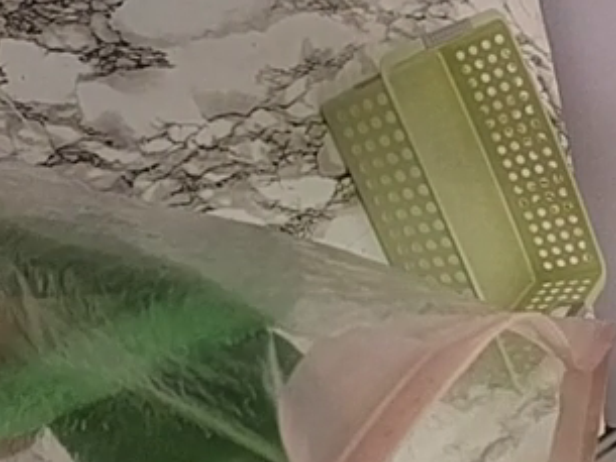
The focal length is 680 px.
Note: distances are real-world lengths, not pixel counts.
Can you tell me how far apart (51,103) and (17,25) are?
0.056 metres

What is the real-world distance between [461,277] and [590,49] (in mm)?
487

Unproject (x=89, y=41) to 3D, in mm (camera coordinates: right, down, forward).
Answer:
(-144, -122, 420)

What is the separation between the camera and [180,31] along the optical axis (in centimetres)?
46.8

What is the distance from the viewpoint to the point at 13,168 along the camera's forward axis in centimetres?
37.6

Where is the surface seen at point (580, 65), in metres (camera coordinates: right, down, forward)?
(0.364, -0.214, 0.839)

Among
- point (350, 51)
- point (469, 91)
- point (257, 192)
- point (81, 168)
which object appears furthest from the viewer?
point (469, 91)

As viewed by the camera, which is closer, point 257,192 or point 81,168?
point 81,168

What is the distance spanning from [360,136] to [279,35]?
0.343 feet

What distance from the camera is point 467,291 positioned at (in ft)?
1.689

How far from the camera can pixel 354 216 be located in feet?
1.806

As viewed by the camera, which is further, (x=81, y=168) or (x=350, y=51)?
(x=350, y=51)

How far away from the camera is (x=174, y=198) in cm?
44.5

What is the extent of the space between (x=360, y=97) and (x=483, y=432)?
338mm

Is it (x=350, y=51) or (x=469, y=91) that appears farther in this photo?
(x=469, y=91)

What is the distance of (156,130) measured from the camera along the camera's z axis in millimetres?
445

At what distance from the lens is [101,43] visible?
426 millimetres

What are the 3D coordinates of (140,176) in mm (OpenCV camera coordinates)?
(-109, -34, 433)

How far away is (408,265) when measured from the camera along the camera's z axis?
0.546 meters

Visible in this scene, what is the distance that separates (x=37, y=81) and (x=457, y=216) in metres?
0.397

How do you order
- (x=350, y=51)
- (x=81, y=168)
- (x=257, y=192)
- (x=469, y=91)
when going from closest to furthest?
(x=81, y=168), (x=257, y=192), (x=350, y=51), (x=469, y=91)

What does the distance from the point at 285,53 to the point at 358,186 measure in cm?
12.2

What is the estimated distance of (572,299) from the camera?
62.7 centimetres
